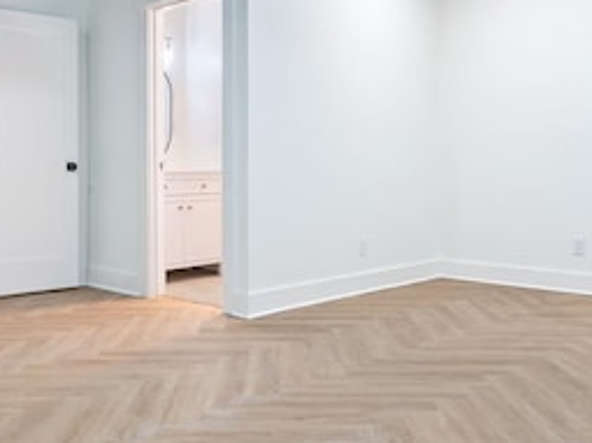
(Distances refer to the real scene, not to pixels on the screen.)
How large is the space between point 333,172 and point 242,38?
1.15 meters

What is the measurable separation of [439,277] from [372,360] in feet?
7.89

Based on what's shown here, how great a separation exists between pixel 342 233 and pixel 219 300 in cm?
95

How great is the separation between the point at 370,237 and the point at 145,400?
101 inches

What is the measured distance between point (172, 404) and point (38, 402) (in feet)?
1.73

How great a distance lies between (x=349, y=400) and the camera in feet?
9.25

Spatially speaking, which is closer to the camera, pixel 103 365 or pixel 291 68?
pixel 103 365

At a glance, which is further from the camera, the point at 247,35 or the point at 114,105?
the point at 114,105

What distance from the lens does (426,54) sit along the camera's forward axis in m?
5.45

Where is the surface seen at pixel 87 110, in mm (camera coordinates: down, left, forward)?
(-851, 1585, 5098)

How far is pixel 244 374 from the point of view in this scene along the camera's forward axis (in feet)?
10.2

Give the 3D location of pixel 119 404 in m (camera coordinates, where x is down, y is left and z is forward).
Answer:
(0.70, 0.69, 2.72)

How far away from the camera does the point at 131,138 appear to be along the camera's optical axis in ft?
15.7

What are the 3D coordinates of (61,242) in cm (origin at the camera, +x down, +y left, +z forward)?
(14, 172, 501)

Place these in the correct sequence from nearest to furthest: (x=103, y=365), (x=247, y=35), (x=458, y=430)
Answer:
(x=458, y=430)
(x=103, y=365)
(x=247, y=35)

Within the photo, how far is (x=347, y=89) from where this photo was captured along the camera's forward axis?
4.77 m

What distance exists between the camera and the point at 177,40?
583 centimetres

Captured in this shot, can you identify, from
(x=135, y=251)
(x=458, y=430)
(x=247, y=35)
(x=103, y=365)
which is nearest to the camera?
(x=458, y=430)

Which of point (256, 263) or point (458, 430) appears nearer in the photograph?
point (458, 430)

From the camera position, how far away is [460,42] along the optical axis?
5.48 m

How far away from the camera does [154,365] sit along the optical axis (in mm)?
3221

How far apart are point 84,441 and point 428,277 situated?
11.8ft

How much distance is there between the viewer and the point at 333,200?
4696 mm
